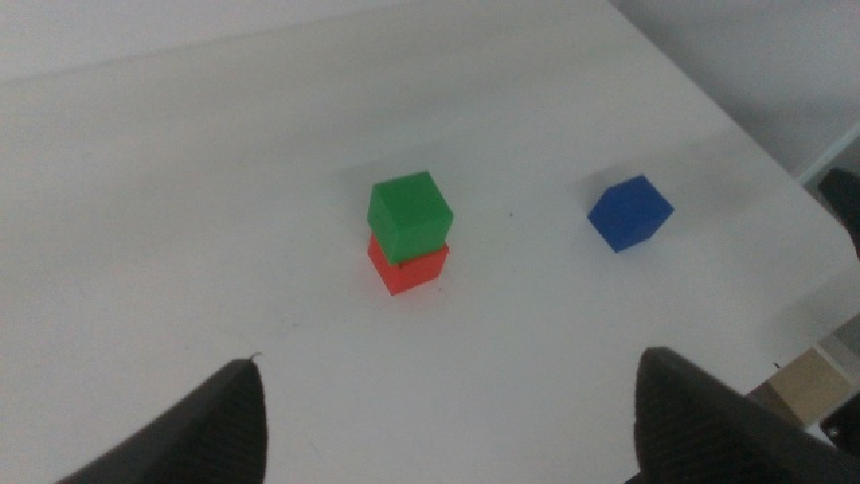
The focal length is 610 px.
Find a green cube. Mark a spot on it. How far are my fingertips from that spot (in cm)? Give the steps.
Where the fingertips would meet: at (455, 391), depth ≈ 11.9 cm
Green cube: at (410, 215), depth ≈ 46.9 cm
Ahead = object depth − fingertip depth = 46.9 − 11.9 = 35.0 cm
Right of the fingertips ≈ -2.4 cm
Down from the fingertips ≈ -5.1 cm
Total distance = √(ahead² + right² + down²) = √(35.0² + (-2.4)² + (-5.1)²) = 35.5 cm
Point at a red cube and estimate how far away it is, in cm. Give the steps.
Pixel: (405, 274)
Opposite edges: (373, 263), (439, 273)
Span in the image = √((439 − 373)² + (273 − 263)²) = 67 px
Real span ≈ 5.9 cm
Depth = focal length × real span / span in the image = 610 × 5.9 / 67 = 53.7 cm
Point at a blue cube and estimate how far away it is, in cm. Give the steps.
Pixel: (632, 210)
Opposite edges: (603, 235), (655, 189)
Span in the image = √((655 − 603)² + (235 − 189)²) = 69 px
Real span ≈ 6.6 cm
Depth = focal length × real span / span in the image = 610 × 6.6 / 69 = 58.3 cm
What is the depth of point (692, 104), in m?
0.74
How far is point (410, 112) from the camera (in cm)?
66.3
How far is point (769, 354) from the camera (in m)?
0.56
